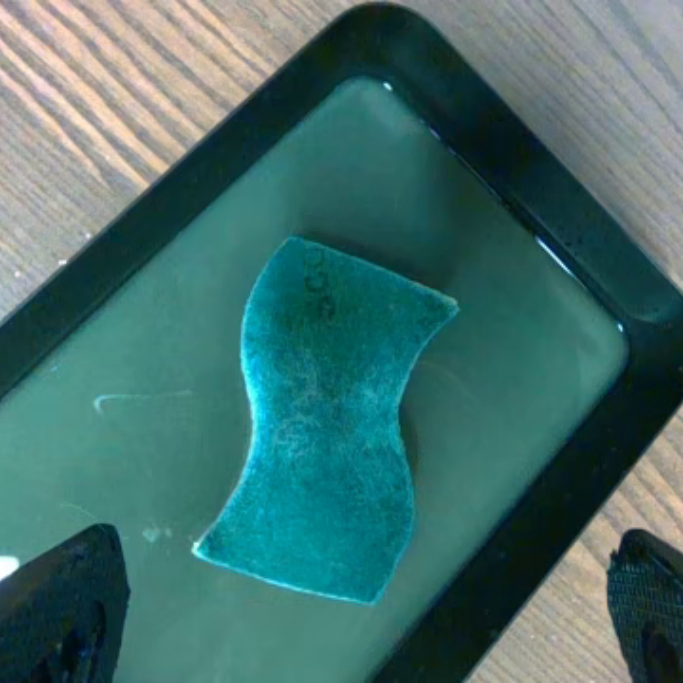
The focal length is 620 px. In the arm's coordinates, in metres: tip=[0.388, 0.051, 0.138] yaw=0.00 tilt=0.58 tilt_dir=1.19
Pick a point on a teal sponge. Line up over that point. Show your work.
Teal sponge: pixel (329, 422)
Going straight down, the gripper lands at: (285, 470)
Error right in the image: about 0.014 m
Error up in the image: about 0.016 m
Image right, in the arm's axes = (cos(yaw), sin(yaw)) = (cos(0.00), sin(0.00)) = (1.000, 0.000)
Image up, in the arm's axes = (-sin(yaw), cos(yaw)) = (0.000, 1.000)
Move = error right * image right + error up * image up = 0.014 * (1.000, 0.000) + 0.016 * (0.000, 1.000) = (0.014, 0.016) m
Target = tip + move = (0.388, 0.051) + (0.014, 0.016) = (0.402, 0.067) m
Length of the move = sqrt(0.014^2 + 0.016^2) = 0.021 m
Lined up already (within 0.02 m)? 0.021 >= 0.02, so no
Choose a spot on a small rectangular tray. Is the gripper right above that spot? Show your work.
Small rectangular tray: pixel (649, 331)
Going straight down, the gripper lands at: (285, 470)
Error right in the image: about 0.150 m
Error up in the image: about 0.052 m
Image right, in the arm's axes = (cos(yaw), sin(yaw)) = (cos(0.00), sin(0.00)) = (1.000, 0.000)
Image up, in the arm's axes = (-sin(yaw), cos(yaw)) = (0.000, 1.000)
Move = error right * image right + error up * image up = 0.150 * (1.000, 0.000) + 0.052 * (0.000, 1.000) = (0.150, 0.052) m
Target = tip + move = (0.388, 0.051) + (0.150, 0.052) = (0.538, 0.103) m
Length of the move = sqrt(0.150^2 + 0.052^2) = 0.159 m
Lined up (within 0.02 m)? 0.159 >= 0.02, so no
